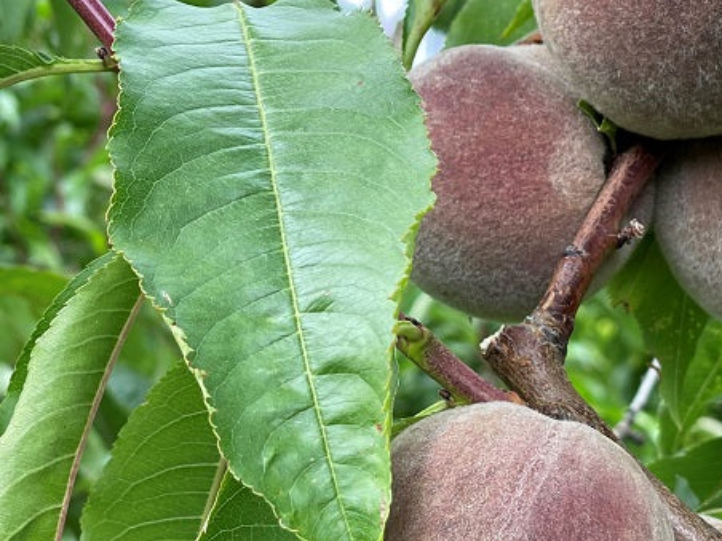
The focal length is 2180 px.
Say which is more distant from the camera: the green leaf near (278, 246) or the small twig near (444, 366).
the small twig
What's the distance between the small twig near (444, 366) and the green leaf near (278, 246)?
7 centimetres
